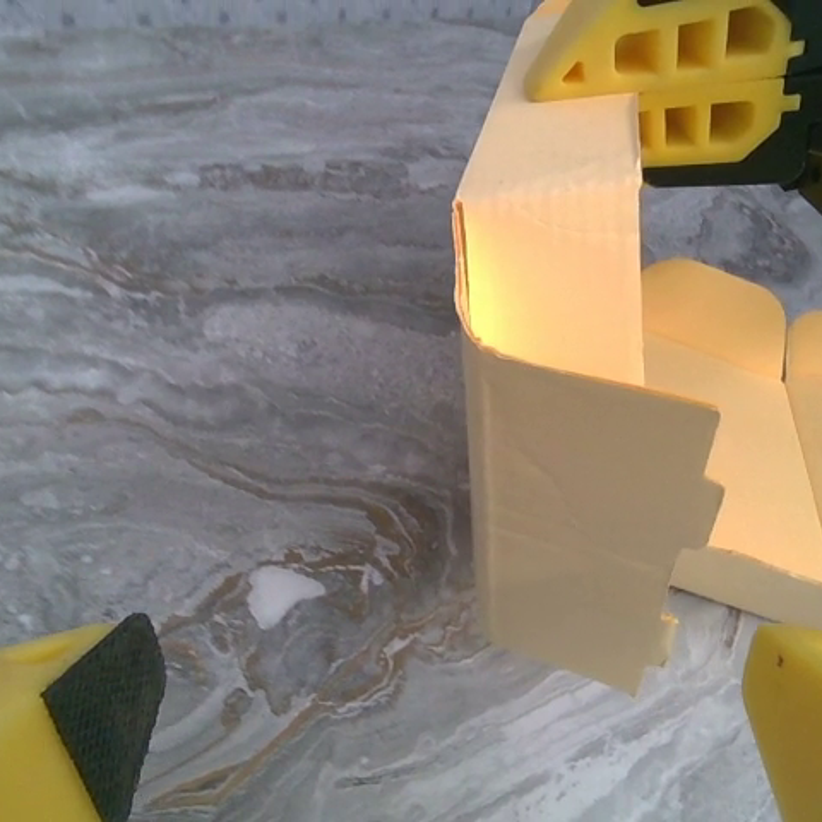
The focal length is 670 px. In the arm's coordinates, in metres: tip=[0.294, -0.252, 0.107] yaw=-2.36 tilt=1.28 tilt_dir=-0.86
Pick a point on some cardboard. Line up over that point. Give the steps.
Cardboard: at (665, 435)
Spot straight below the gripper: below the image
Gap right in the image: about 0.032 m
Gap up in the image: about 0.032 m
Image right, in the arm's axes = (cos(yaw), sin(yaw)) = (cos(-2.36), sin(-2.36)) = (-0.710, -0.704)
Image up, in the arm's axes = (-sin(yaw), cos(yaw)) = (0.704, -0.710)
Move = gap right * image right + gap up * image up = 0.032 * (-0.710, -0.704) + 0.032 * (0.704, -0.710) = (0.000, -0.045) m
New position = tip + move = (0.294, -0.252) + (0.000, -0.045) = (0.294, -0.297) m
Length of the move = sqrt(0.000^2 + (-0.045)^2) = 0.045 m
Lined up already (within 0.02 m)? 0.045 >= 0.02, so no
